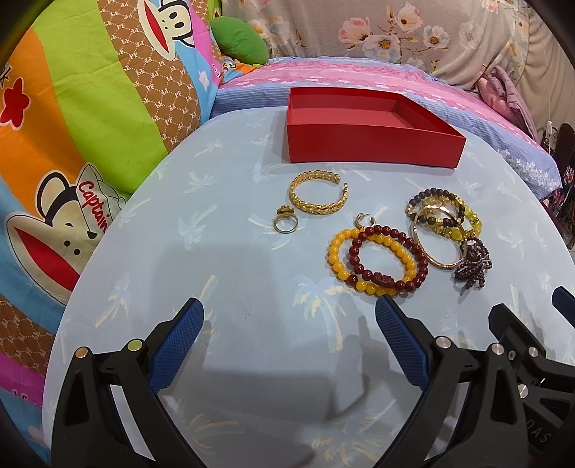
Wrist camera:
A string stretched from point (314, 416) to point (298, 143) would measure 9.7 inches.
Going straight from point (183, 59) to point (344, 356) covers 21.1 inches.
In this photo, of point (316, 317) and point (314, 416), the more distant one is point (316, 317).
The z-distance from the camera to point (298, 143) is 9.2 inches.
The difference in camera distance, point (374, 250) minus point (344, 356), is 2.0 inches.
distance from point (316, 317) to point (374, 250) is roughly 2.8 inches
